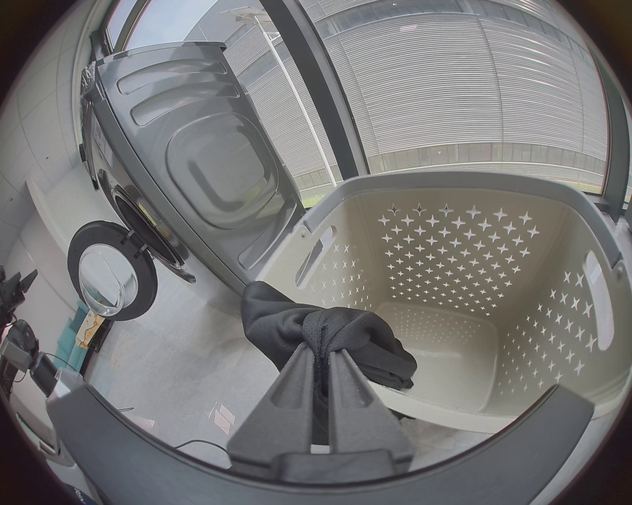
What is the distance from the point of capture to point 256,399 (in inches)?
14.64

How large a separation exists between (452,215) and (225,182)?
42.7cm

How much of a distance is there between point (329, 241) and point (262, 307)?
164mm

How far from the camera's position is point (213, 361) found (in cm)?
51.7

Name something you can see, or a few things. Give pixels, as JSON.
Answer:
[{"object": "garment", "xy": [316, 328]}]

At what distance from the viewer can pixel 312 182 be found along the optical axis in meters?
0.813

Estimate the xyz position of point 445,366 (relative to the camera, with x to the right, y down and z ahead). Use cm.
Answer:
(28.8, 25.5, 27.7)

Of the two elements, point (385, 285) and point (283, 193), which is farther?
point (283, 193)

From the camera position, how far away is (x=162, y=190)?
8.71 inches

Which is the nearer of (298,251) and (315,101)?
(298,251)

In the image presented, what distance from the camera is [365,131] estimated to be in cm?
56.4

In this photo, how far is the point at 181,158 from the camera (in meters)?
0.244

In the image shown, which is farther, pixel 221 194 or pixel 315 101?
pixel 315 101

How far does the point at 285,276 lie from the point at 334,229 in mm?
115

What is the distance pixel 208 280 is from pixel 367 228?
0.400m

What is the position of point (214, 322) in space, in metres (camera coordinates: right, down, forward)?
(-0.458, 0.317, 0.669)

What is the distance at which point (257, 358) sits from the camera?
47.3 cm

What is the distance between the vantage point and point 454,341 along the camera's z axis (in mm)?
299
